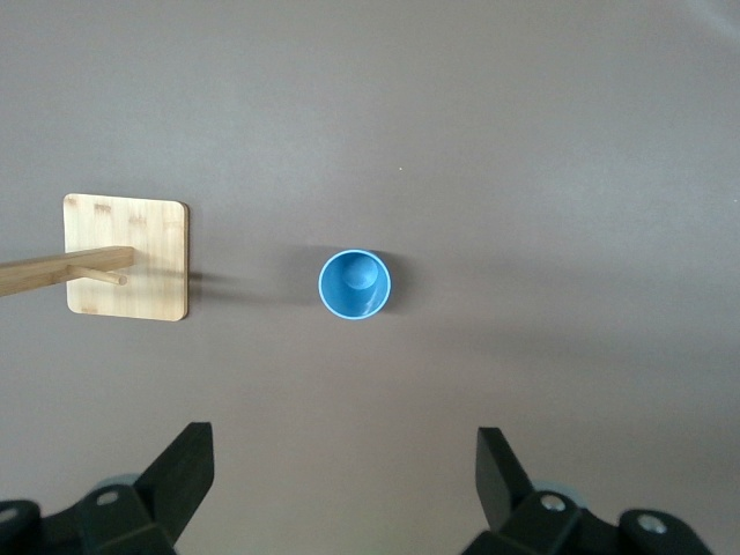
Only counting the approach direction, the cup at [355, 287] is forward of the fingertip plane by forty-four centimetres.
